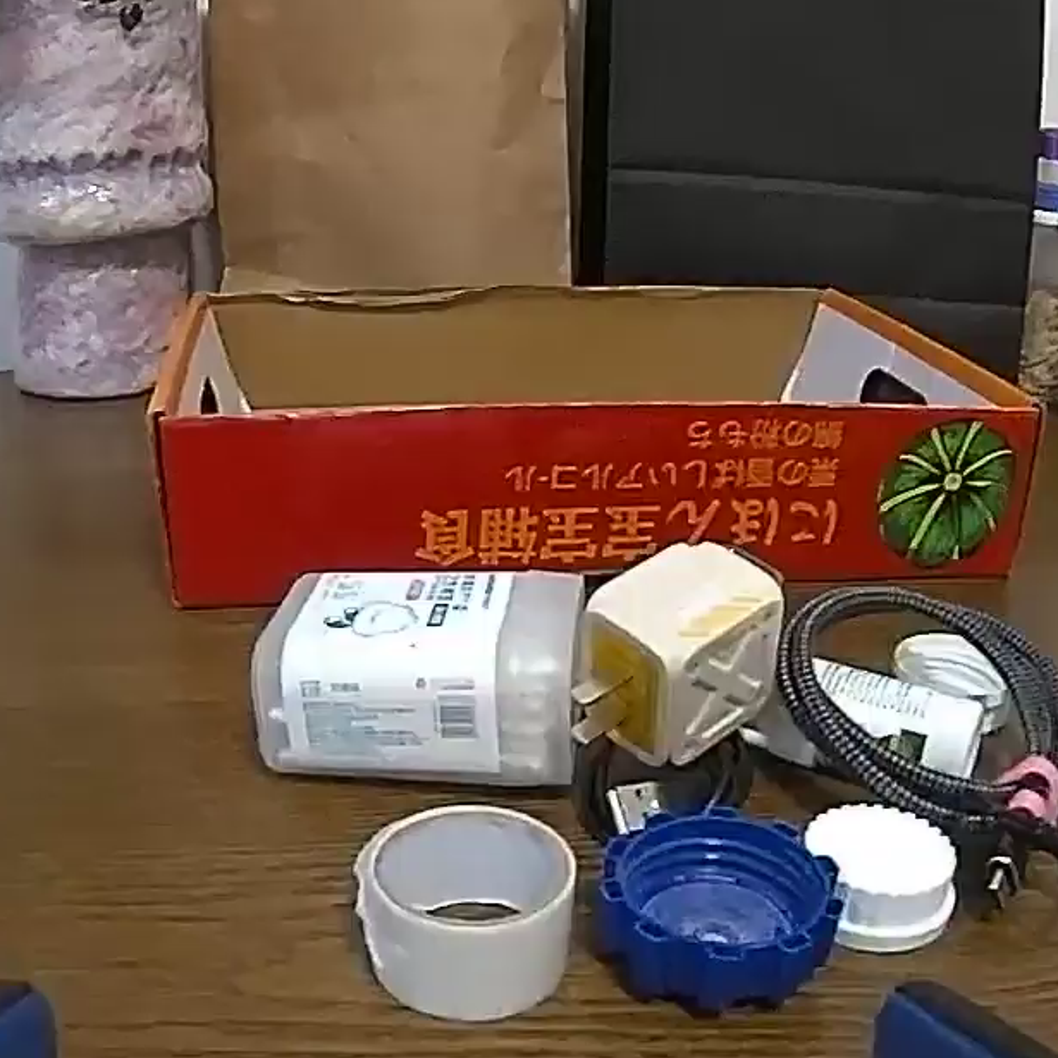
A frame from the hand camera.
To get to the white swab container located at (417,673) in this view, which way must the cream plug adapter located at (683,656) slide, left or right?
left
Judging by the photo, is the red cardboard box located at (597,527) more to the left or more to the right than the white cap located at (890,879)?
left
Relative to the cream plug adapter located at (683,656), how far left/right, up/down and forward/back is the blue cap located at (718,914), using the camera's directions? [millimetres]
5 mm to the right, 58 mm down, 18 mm back
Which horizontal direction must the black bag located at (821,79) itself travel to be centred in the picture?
left
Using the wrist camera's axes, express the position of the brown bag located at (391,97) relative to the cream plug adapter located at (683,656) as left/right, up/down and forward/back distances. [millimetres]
95 mm to the left, 324 mm up, 376 mm forward
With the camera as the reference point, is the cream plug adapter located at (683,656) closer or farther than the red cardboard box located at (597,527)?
closer
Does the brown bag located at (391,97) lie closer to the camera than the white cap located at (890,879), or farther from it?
farther
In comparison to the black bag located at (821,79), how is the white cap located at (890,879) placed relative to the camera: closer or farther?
closer
